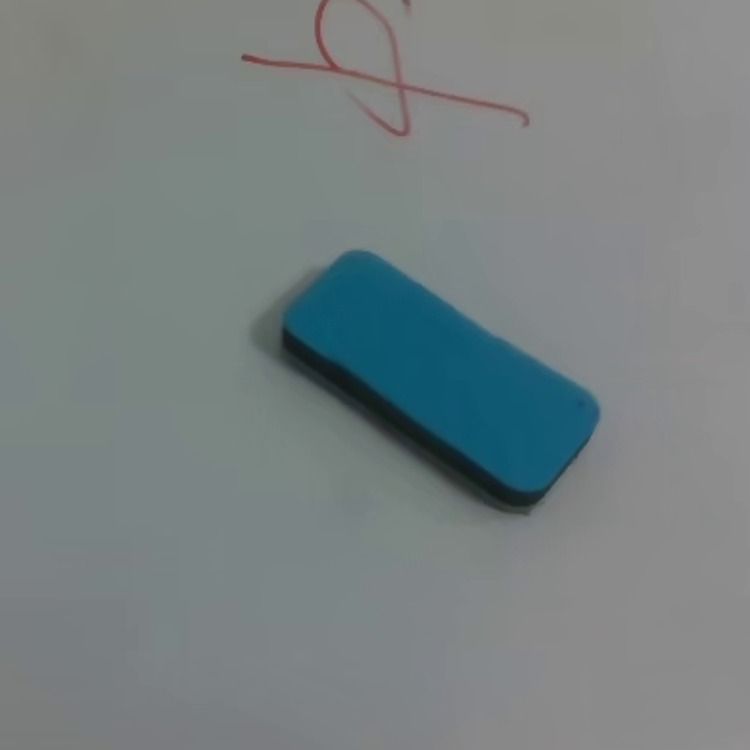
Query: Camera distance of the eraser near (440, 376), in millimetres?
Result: 400 millimetres
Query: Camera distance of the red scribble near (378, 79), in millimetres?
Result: 474 millimetres
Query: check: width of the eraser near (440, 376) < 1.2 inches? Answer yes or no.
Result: No
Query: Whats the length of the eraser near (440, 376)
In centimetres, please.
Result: 10.7 centimetres
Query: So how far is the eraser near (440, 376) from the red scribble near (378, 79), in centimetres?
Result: 14.1 centimetres
